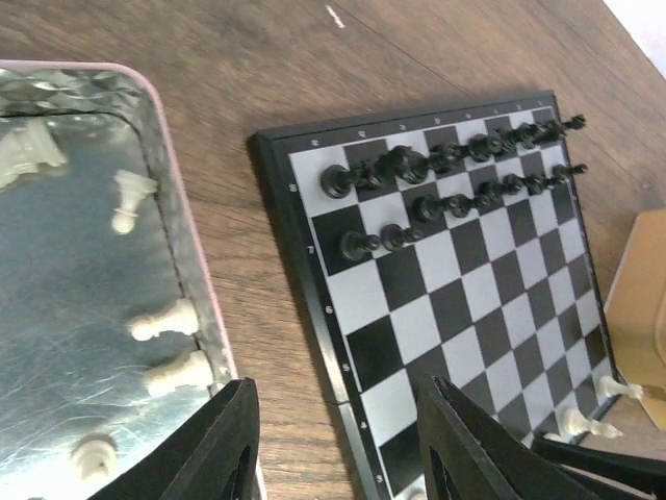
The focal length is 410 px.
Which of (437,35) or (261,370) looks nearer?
(261,370)

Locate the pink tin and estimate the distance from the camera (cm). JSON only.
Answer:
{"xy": [177, 208], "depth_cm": 15.0}

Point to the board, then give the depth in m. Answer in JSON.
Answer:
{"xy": [458, 292], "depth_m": 0.260}

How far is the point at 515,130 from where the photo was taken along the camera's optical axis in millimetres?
266

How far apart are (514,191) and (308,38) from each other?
0.16 metres

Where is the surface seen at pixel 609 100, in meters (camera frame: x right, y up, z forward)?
(0.293, 0.165, 0.434)

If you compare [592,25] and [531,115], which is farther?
[592,25]

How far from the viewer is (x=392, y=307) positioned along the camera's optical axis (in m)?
0.23

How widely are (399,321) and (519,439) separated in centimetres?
14.1

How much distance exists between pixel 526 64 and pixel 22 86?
36.3 cm

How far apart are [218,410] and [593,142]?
1.498 feet

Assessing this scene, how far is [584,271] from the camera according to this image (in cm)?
34.8

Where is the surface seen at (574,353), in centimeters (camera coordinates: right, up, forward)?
(19.5, -8.2, 33.1)

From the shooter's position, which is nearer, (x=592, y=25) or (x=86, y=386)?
(x=86, y=386)

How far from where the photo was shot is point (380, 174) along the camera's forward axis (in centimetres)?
21.9

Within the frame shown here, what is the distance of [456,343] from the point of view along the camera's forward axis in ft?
0.84

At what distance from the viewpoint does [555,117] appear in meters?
0.34

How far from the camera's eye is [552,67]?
37.4cm

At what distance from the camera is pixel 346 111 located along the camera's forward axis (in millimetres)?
242
